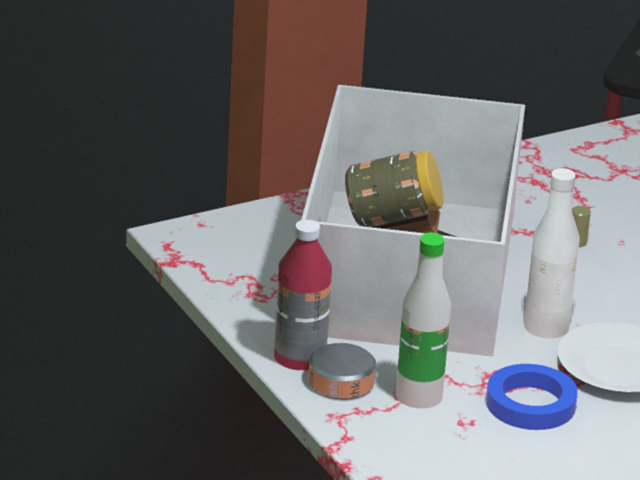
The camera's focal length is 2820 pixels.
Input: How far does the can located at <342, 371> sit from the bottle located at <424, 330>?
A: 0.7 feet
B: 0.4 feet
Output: B: 0.4 feet
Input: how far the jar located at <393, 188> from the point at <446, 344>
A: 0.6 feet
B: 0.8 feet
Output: B: 0.8 feet
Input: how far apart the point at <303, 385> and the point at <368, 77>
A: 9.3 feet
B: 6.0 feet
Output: A: 9.3 feet
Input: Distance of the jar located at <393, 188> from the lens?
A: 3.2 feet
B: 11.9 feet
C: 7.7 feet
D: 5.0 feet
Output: B: 11.9 feet
